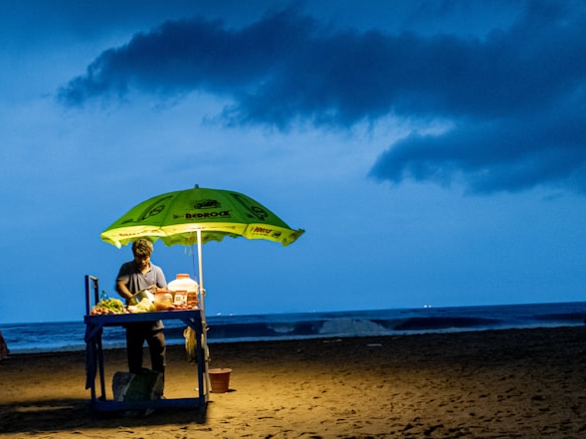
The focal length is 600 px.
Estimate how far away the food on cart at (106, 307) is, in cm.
618.8
